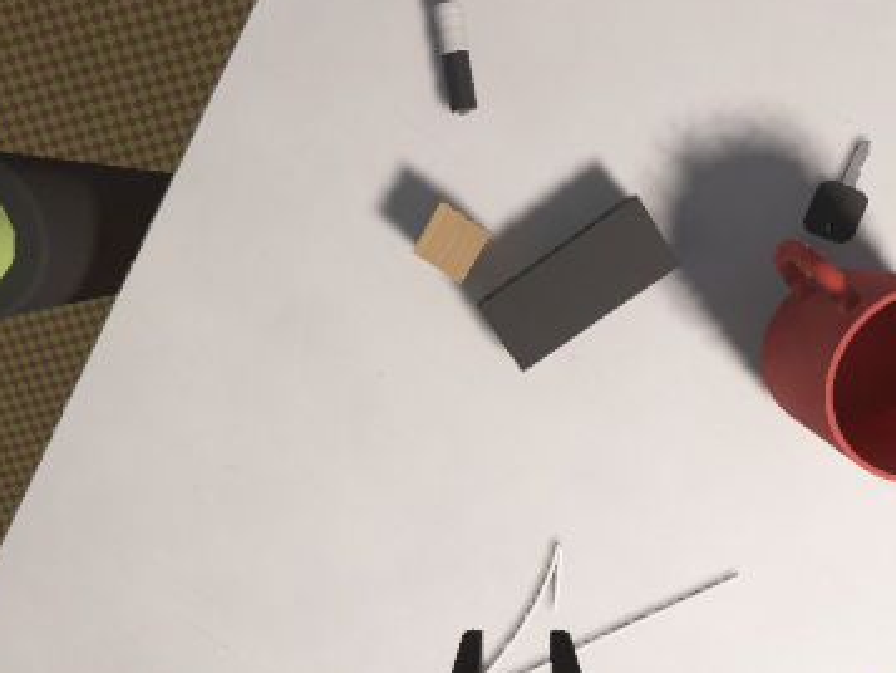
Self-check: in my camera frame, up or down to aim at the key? up
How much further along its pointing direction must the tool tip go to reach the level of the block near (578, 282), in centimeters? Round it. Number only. 34
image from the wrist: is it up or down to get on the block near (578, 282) up
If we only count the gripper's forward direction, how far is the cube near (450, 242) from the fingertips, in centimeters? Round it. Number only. 34
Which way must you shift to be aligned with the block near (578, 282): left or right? right
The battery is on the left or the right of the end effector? left
